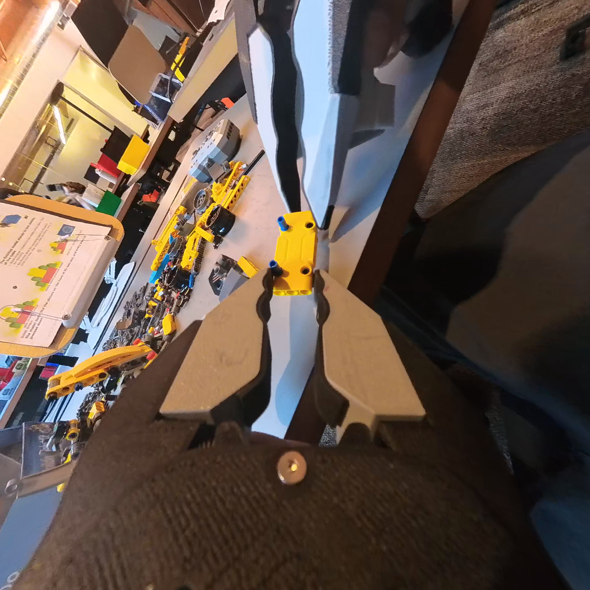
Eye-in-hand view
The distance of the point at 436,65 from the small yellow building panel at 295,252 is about 14.6 cm.
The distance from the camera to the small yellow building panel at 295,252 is 14.7 cm.
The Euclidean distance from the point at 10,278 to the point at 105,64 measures 161.4 cm.
